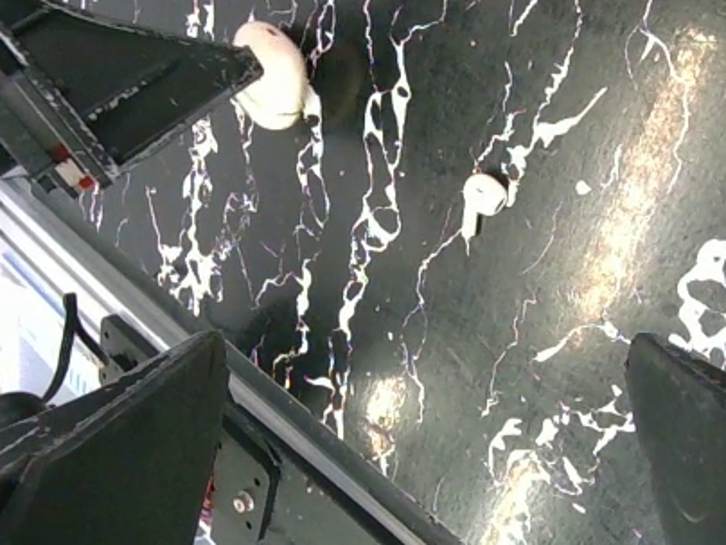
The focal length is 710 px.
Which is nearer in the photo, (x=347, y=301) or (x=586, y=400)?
(x=586, y=400)

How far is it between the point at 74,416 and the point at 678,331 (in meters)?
0.221

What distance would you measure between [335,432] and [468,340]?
0.395 ft

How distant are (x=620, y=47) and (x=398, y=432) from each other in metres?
0.222

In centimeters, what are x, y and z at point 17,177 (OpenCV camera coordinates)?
(-29.9, -8.3, 63.6)

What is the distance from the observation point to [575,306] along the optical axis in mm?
283

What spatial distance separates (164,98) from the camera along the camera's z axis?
291 millimetres

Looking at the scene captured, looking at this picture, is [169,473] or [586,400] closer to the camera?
[169,473]

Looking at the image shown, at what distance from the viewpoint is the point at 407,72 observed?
0.314 m

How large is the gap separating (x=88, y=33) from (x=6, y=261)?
18.34 inches

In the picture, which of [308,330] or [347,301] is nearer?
[347,301]

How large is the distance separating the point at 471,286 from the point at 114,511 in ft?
0.765

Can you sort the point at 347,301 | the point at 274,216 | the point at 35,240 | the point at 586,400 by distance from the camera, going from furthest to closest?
the point at 35,240
the point at 274,216
the point at 347,301
the point at 586,400

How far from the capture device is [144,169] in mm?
482

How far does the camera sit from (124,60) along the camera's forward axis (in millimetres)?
282

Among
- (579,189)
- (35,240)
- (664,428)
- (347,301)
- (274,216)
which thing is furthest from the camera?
(35,240)

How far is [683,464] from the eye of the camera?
4.36 inches

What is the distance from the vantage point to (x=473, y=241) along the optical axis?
1.022ft

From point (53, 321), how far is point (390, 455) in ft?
1.257

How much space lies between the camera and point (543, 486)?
0.316 m

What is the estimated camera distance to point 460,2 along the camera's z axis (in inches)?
11.29

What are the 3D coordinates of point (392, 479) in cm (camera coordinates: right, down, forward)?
(1.7, 11.2, 38.5)

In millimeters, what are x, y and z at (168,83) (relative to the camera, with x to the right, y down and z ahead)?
(-78, -76, 291)
